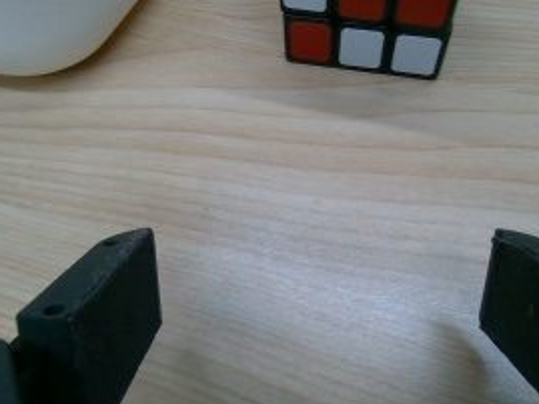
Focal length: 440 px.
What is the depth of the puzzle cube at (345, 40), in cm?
14.9
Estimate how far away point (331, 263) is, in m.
0.12
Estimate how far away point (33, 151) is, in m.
0.15
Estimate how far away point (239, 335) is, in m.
0.11
